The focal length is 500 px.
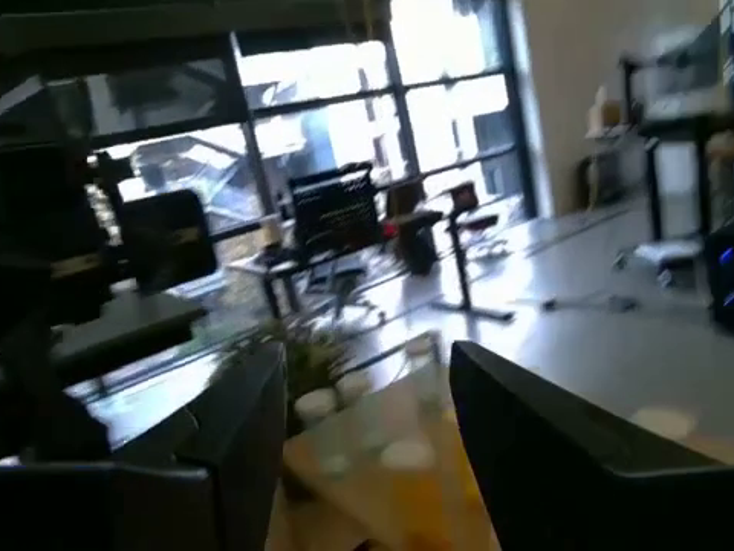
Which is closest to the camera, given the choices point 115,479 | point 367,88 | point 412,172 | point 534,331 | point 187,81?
point 115,479

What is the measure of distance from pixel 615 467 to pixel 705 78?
361.1 centimetres

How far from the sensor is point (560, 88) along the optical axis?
15.660 feet

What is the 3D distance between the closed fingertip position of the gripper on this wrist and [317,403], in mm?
270

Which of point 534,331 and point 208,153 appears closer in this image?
point 534,331

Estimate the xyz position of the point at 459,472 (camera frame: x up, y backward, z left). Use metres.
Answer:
(-0.138, -0.353, -0.064)

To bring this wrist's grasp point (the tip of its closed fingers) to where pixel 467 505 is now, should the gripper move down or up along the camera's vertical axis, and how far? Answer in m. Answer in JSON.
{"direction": "down", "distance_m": 0.127}

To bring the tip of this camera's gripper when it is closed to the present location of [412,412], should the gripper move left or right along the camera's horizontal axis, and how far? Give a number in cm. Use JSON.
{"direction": "right", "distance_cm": 3.7}

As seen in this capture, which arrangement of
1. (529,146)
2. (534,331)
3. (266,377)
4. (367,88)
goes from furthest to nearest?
(529,146) → (367,88) → (534,331) → (266,377)

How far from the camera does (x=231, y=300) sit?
362.3 centimetres

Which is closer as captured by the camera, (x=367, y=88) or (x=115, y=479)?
(x=115, y=479)

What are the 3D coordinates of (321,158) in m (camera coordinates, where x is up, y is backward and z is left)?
(0.948, -4.012, 0.373)

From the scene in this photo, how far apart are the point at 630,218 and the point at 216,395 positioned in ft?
17.24

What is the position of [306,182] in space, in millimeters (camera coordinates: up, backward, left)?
(455, -2429, 301)

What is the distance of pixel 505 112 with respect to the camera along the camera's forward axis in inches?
194.49

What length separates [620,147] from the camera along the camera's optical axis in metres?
5.01

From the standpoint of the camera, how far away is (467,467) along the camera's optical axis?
13.95 inches

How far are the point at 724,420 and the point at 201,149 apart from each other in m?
3.31

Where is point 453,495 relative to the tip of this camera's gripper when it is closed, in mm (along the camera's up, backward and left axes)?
(-126, -221, -54)

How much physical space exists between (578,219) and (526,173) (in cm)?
67.4

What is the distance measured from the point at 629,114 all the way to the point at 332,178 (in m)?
1.97

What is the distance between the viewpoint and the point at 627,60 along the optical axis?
3.11 m

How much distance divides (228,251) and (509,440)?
378.2 cm

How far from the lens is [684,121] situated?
2.88 meters

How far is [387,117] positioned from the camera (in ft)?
14.07

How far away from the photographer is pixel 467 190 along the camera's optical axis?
117.31 inches
